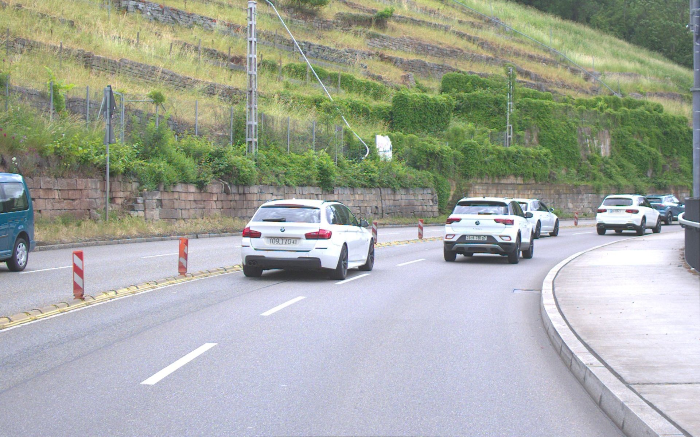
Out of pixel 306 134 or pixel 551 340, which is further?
pixel 306 134

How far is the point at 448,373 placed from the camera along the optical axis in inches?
440

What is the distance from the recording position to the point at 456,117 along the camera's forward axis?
69872mm

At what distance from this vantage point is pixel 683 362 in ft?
35.0

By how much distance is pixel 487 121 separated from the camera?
76011mm

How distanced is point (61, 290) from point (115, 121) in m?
20.4

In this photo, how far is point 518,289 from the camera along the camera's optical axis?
2186 cm

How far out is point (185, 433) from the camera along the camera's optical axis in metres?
8.18

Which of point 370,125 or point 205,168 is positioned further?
point 370,125

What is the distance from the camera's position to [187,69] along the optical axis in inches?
2159

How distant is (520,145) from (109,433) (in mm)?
64832

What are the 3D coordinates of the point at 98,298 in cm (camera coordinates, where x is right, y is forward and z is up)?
(-346, 1736, -117)

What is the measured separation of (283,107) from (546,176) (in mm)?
20567

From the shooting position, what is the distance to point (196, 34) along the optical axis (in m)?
64.9

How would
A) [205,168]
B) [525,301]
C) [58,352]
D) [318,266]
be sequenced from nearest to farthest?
[58,352] → [525,301] → [318,266] → [205,168]

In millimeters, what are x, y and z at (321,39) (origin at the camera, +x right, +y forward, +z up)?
(-1509, 72485, 10060)

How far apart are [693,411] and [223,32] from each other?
62.6 m

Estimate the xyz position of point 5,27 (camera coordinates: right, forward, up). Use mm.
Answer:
(-13189, 48175, 7171)

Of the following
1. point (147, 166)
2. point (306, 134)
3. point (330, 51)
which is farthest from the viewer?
point (330, 51)

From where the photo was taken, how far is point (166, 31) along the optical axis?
65.0 metres

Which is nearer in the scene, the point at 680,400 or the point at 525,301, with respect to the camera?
the point at 680,400

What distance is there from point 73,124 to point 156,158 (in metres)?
6.50

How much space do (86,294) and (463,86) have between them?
5973 cm
